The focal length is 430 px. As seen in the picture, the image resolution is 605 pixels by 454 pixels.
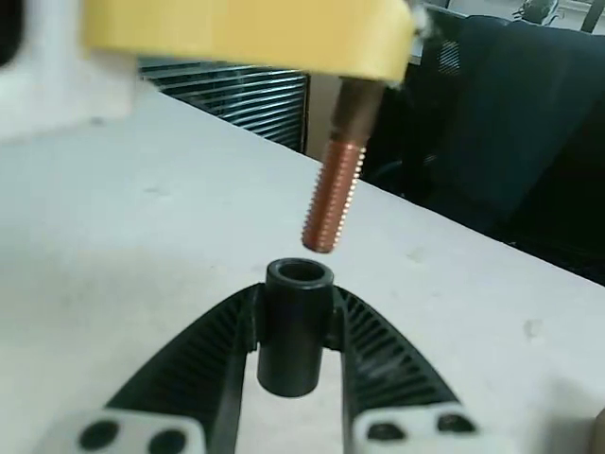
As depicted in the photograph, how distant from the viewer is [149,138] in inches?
19.25

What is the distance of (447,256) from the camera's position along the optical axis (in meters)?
0.389

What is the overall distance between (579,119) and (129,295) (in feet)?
1.454

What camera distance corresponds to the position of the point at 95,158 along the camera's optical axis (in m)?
0.430

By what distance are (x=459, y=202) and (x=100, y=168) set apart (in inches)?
14.93

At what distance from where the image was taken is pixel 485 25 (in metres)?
0.464

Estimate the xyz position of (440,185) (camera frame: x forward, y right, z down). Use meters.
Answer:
(0.496, 0.149, -0.048)

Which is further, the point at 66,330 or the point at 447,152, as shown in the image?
the point at 447,152

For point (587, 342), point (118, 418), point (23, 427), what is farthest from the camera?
point (587, 342)

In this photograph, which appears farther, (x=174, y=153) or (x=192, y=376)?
(x=174, y=153)

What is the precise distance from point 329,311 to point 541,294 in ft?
1.012

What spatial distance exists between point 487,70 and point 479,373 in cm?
32.1

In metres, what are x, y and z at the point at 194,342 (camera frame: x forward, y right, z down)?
(0.101, -0.028, 0.027)

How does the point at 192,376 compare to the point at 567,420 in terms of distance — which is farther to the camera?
the point at 567,420

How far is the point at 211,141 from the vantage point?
51.0cm

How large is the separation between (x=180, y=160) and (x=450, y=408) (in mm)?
424

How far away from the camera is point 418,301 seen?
1.086 feet

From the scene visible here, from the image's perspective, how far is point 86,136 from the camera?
0.465 meters

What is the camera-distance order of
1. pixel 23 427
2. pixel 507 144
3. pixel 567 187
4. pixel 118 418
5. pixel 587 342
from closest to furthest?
pixel 118 418, pixel 23 427, pixel 587 342, pixel 507 144, pixel 567 187

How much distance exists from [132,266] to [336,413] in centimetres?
17.7

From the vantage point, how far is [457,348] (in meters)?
0.297

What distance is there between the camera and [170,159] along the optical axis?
45.5 cm

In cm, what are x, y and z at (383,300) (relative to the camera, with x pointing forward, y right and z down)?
(32.5, 5.5, 5.6)
